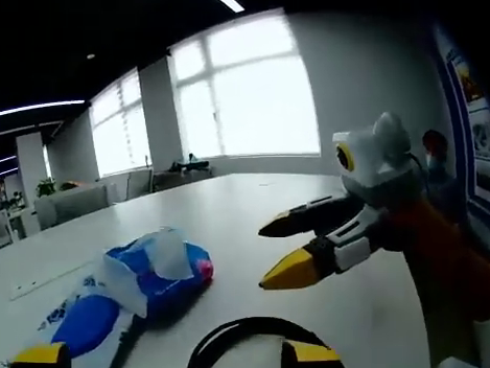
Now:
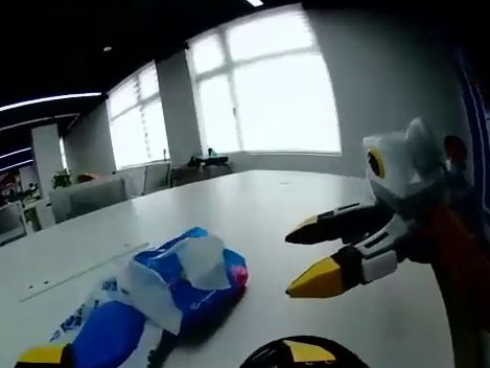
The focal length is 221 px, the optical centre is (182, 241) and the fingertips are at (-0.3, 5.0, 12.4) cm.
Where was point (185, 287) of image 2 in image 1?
[152, 278]
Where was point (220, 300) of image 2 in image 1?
[185, 289]
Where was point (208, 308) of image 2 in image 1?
[173, 296]
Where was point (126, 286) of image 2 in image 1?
[103, 280]
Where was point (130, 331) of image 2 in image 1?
[106, 319]
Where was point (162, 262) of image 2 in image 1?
[131, 256]
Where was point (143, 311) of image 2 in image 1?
[118, 300]
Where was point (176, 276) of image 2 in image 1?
[144, 268]
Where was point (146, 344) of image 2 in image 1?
[119, 327]
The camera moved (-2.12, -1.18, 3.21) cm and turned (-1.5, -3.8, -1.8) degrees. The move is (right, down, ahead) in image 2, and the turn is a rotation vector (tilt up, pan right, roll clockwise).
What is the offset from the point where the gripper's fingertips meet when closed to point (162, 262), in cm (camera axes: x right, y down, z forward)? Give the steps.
Same point in image 1: (131, 256)
Lens distortion: small
With the camera's turn undone = (131, 256) rotated by (1.5, 3.8, 1.8) degrees = (146, 249)
Disparity in x = 146 − 162 = -16 px
Pixels from centre = 146 − 182 = -36 px
Depth = (focal length × move right − pixels from centre × move ahead) ÷ disparity = (221 × (-2.12) − (-36) × 3.21) ÷ (-16) = (-468.52 − (-115.56)) ÷ (-16) = -352.96 ÷ (-16) = 22.1 cm
Right of the camera = (x − centre x) × depth ÷ focal length = (162 − 182) × 22.1 ÷ 221 = -2.0 cm
Down from the camera = (y − centre y) × depth ÷ focal length = (262 − 241) × 22.1 ÷ 221 = 2.1 cm
From the fingertips = (right, down, depth) − fingertips = (-2.0, 2.1, 22.1) − (-0.3, 5.0, 12.4) = (-1.7, -2.9, 9.7) cm
Would the fingertips close on that exact spot? no
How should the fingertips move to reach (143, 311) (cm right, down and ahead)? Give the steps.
Same point in image 1: (118, 300)
Lens distortion: small
With the camera's turn undone = (118, 300) rotated by (1.5, 3.8, 1.8) degrees = (132, 291)
Disparity in y = 291 − 311 = -20 px
Pixels from centre = 291 − 241 = 50 px
Depth = (focal length × move down − pixels from centre × move ahead) ÷ disparity = (221 × (-1.18) − 50 × 3.21) ÷ (-20) = (-260.78 − 160.5) ÷ (-20) = -421.28 ÷ (-20) = 21.1 cm
Right of the camera ≈ -3.9 cm
Down from the camera ≈ 6.9 cm
From the fingertips = (right, down, depth) − fingertips = (-3.9, 6.9, 21.1) − (-0.3, 5.0, 12.4) = (-3.6, 1.9, 8.7) cm
Would the fingertips close on that exact spot? no
